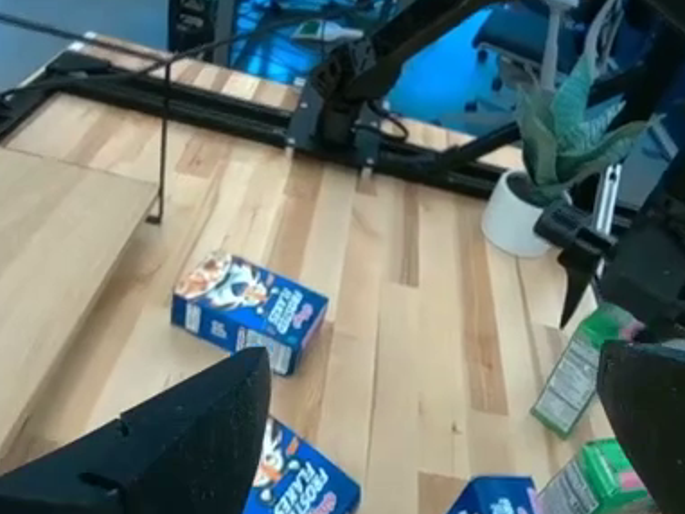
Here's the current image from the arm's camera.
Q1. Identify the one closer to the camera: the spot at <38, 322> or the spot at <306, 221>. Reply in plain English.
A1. The spot at <38, 322>, it seems.

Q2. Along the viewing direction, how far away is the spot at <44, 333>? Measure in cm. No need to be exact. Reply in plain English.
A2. The spot at <44, 333> sits about 45 cm away.

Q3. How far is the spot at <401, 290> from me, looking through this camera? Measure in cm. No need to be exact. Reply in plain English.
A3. The depth is 64 cm.

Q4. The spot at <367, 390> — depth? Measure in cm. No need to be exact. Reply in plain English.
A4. 53 cm.

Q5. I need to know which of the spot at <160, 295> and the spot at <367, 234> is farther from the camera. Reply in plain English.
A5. It would be the spot at <367, 234>.

